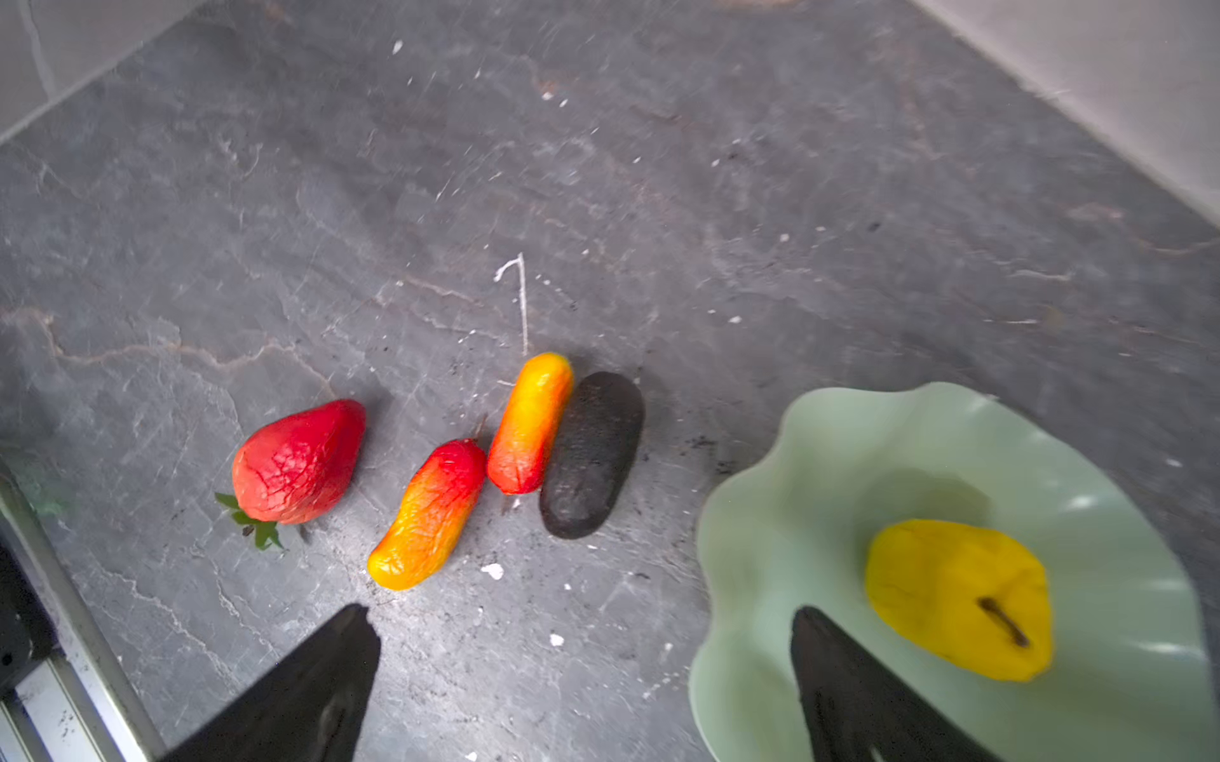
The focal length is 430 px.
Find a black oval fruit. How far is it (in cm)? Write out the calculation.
Location: (603, 416)
Edge pixels: (554, 445), (629, 467)
Span in pixels = √((629 - 554)² + (467 - 445)²) = 78 px
True span ≈ 4.3 cm
Depth = focal length × true span / span in pixels = 430 × 4.3 / 78 = 23.7 cm
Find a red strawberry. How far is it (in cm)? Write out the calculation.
Location: (294, 464)
Edge pixels: (284, 418), (317, 517)
Span in pixels = √((317 - 284)² + (517 - 418)²) = 104 px
True span ≈ 5.6 cm
Depth = focal length × true span / span in pixels = 430 × 5.6 / 104 = 23.2 cm
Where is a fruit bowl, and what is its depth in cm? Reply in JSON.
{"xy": [874, 458], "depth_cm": 23.8}
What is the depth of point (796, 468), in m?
0.23
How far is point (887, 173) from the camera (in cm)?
30.9
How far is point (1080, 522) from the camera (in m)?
0.21
